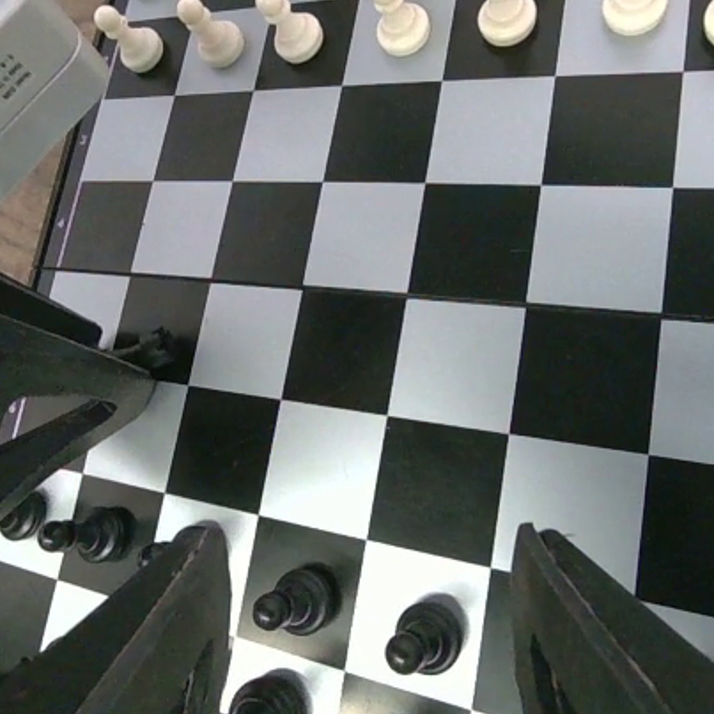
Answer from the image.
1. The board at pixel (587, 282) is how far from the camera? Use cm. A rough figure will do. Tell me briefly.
I'd say 17 centimeters.
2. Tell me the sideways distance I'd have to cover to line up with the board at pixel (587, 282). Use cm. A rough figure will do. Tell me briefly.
Should be 5 centimeters to the right.
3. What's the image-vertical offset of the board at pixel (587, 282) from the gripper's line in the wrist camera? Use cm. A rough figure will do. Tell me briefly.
Target offset 1 centimeter up.
